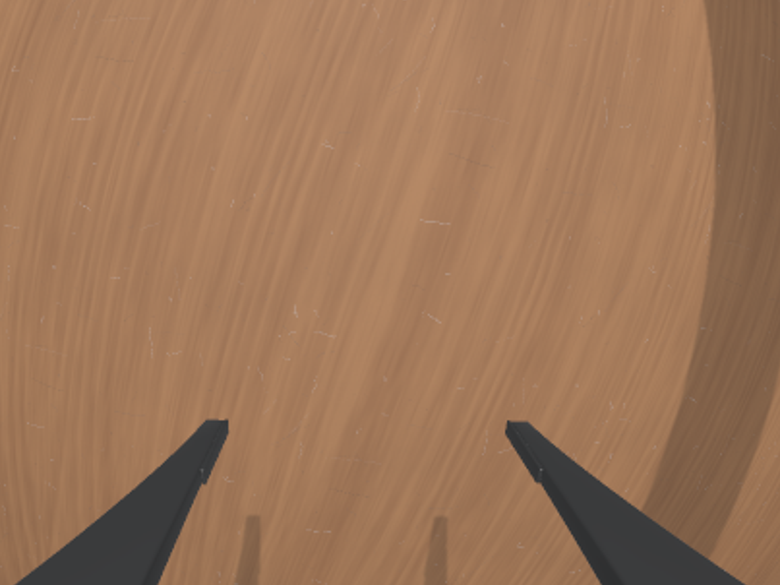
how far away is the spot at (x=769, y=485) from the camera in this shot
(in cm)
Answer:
22.2
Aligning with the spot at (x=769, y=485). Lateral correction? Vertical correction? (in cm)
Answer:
right 31.3; down 12.1
